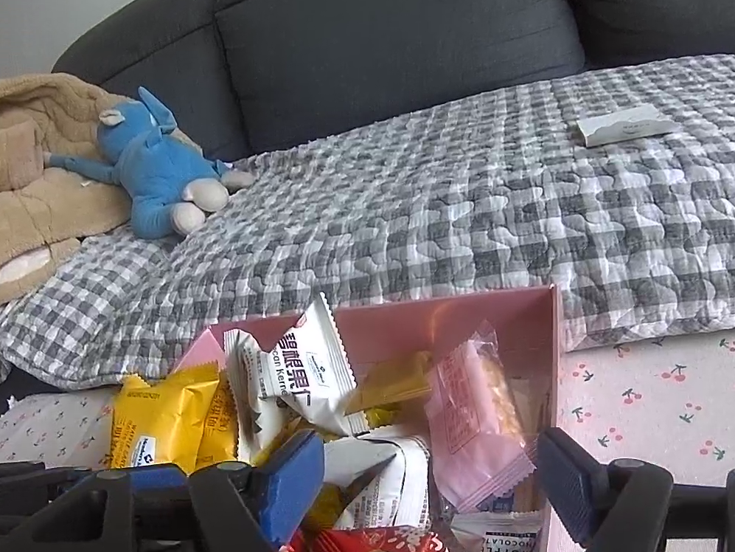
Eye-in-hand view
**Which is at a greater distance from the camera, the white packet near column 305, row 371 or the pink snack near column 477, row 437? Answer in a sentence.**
It would be the white packet.

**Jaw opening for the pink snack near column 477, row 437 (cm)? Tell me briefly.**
Maybe 3.9cm.

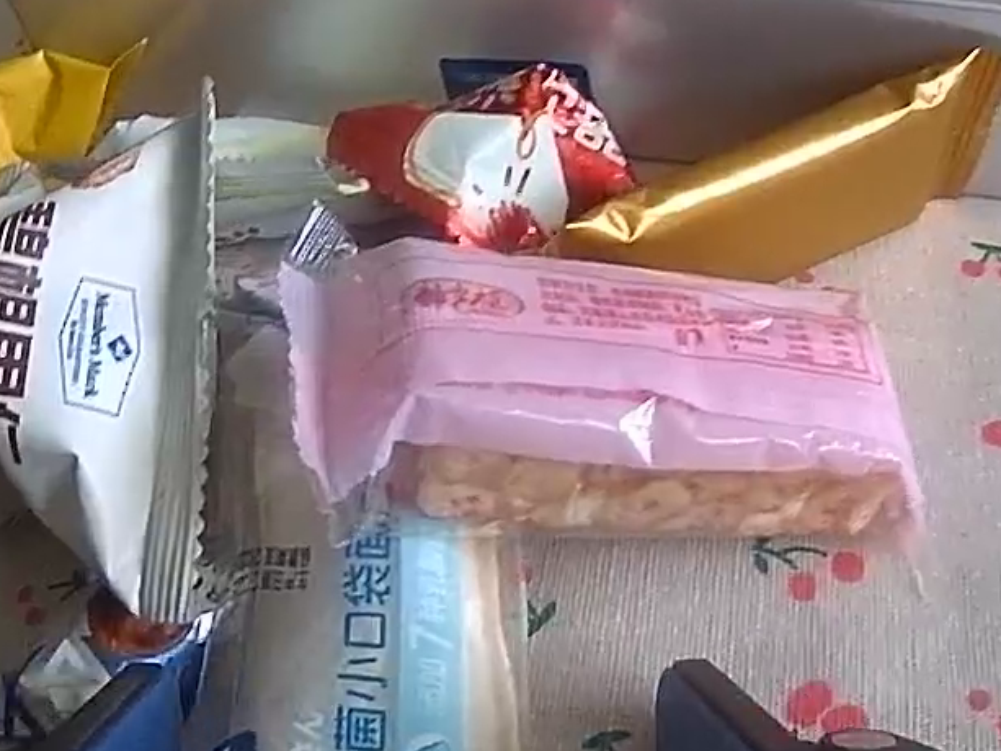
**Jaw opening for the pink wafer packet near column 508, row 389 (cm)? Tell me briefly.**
Maybe 3.8cm.

